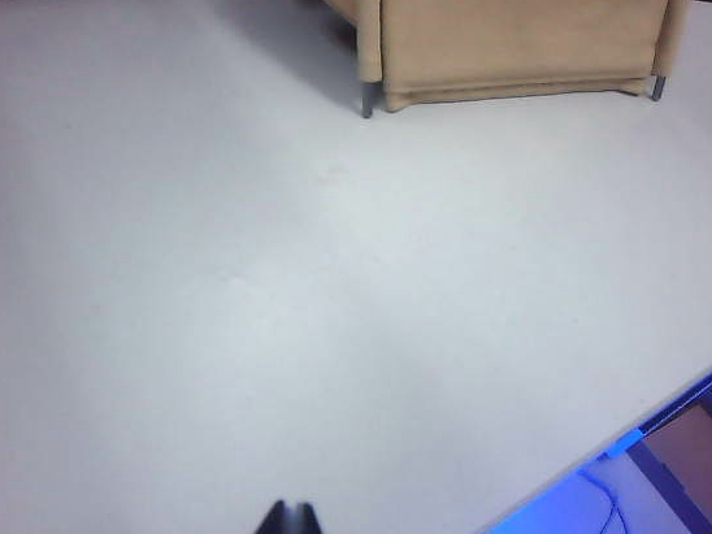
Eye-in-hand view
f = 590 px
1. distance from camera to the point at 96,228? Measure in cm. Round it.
21
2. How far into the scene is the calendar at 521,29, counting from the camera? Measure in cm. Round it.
30
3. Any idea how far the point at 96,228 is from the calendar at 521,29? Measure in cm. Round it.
23
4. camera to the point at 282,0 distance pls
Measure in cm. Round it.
35
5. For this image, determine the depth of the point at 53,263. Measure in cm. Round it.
20
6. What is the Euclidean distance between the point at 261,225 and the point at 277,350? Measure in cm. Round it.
6
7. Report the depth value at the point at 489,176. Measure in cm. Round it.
28
